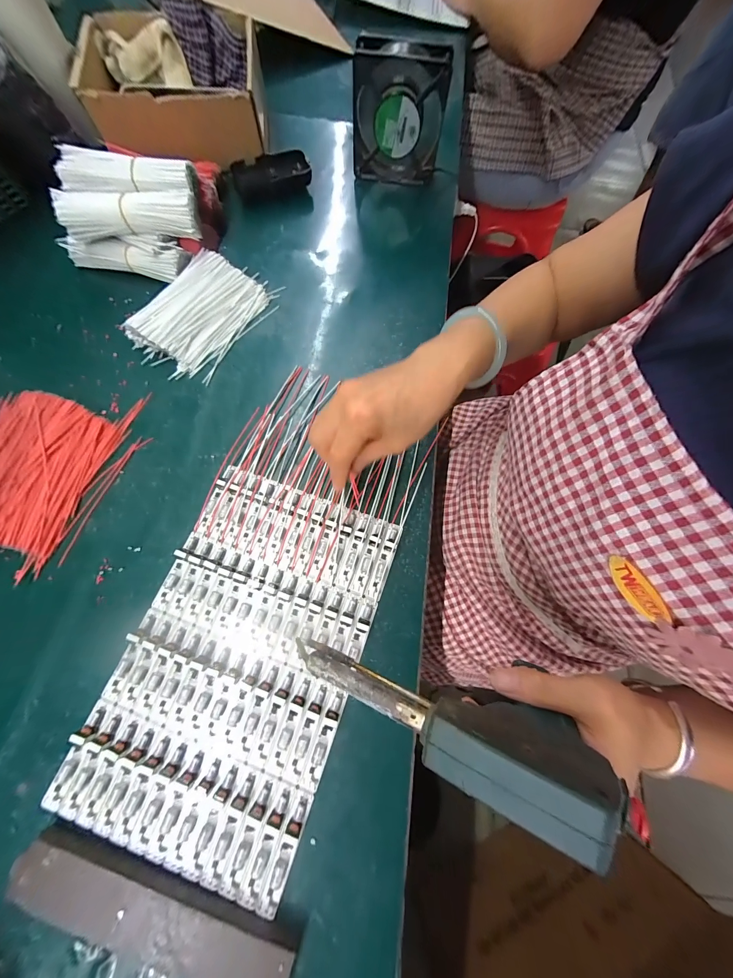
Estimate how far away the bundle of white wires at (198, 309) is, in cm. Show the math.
Endpoints: (228, 261), (149, 358)
Real size ≈ 15.0 cm
Size in the image = √((228 − 149)² + (358 − 261)²) = 125 px
Focal length ≈ 310 px
Depth = focal length × real size ÷ size in the image = 310 × 15.0 ÷ 125 = 37.2 cm
